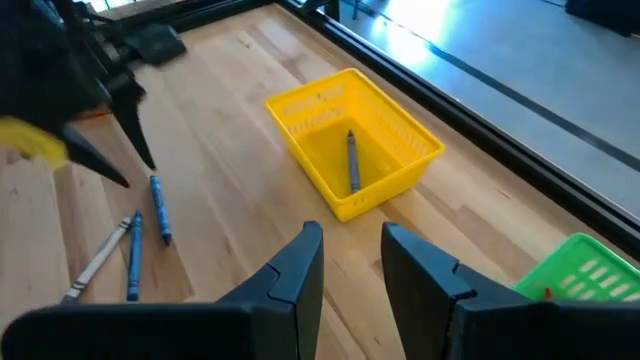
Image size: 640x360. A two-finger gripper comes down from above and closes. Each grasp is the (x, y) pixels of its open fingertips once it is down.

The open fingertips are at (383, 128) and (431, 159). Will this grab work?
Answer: No

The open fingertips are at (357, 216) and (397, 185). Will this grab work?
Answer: No

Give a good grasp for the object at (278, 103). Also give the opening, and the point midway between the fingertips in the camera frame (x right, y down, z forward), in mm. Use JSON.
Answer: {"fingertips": [[361, 182], [396, 220]], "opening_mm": 50, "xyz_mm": [46, 18, 289]}

